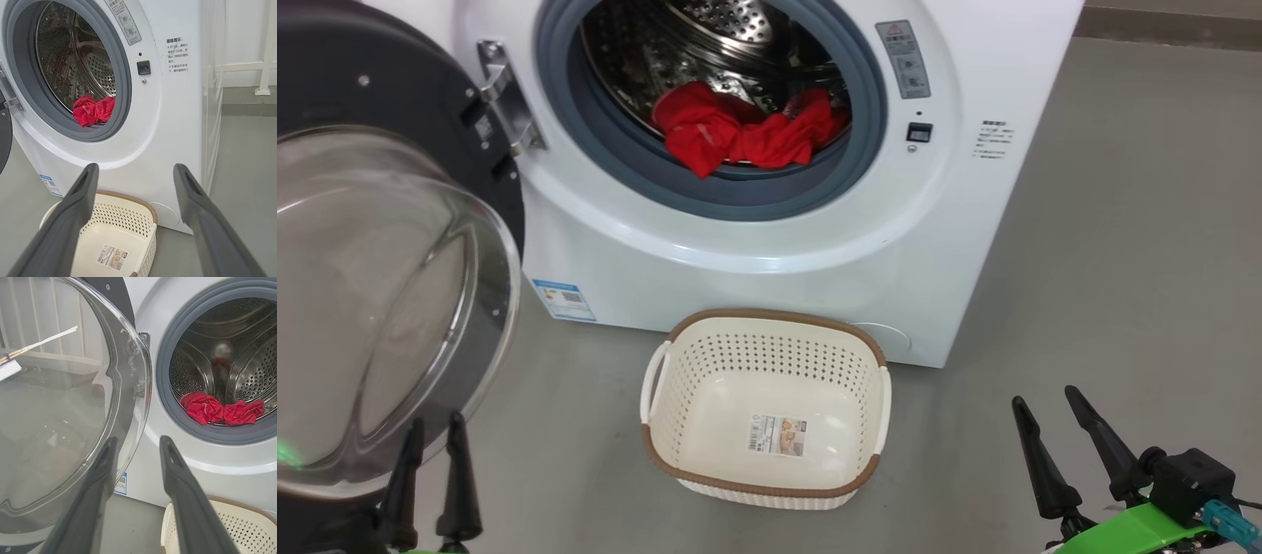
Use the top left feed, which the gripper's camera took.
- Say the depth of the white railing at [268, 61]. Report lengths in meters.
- 1.041 m
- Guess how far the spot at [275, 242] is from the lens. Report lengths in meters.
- 0.485 m
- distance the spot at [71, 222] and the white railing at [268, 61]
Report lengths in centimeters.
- 128.2 cm
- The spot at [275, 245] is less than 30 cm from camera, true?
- nope
